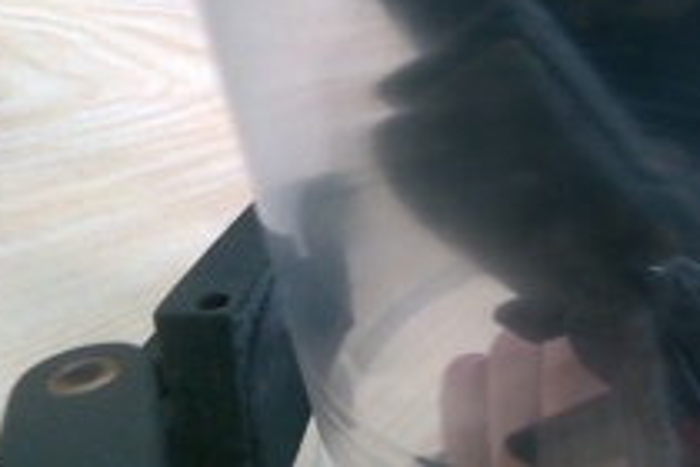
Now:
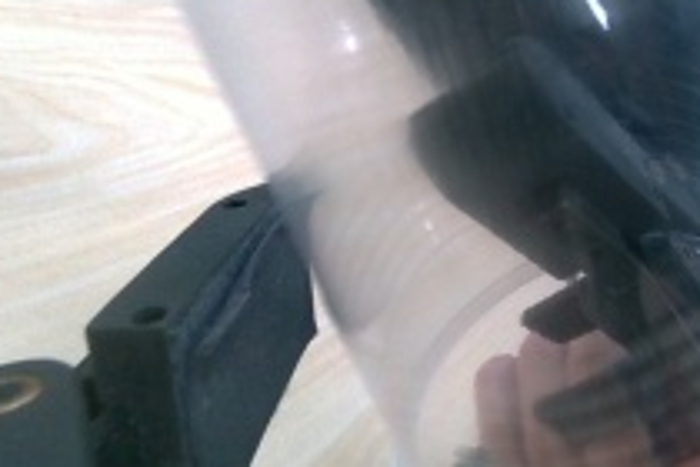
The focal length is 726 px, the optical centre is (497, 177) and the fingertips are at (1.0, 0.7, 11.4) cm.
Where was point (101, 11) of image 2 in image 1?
out of view
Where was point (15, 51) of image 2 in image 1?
out of view
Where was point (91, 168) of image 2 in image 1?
[53, 120]
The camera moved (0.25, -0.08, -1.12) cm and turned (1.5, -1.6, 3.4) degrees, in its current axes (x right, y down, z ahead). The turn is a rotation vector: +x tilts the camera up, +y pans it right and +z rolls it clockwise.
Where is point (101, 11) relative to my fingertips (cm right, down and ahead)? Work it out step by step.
In image 1: out of view, so can't triangulate
Depth: about 28.5 cm
Right of the camera: about -15.7 cm
Down from the camera: about -6.6 cm
Offset = (right, down, depth) - fingertips = (-15.7, -6.6, 28.5) - (1.0, 0.7, 11.4) = (-16.7, -7.3, 17.1) cm
Between the fingers? no
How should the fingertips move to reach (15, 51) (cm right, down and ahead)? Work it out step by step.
In image 1: out of view, so can't triangulate
Depth: about 23.6 cm
Right of the camera: about -15.9 cm
Down from the camera: about -4.1 cm
Offset = (right, down, depth) - fingertips = (-15.9, -4.1, 23.6) - (1.0, 0.7, 11.4) = (-16.9, -4.8, 12.2) cm
Between the fingers? no
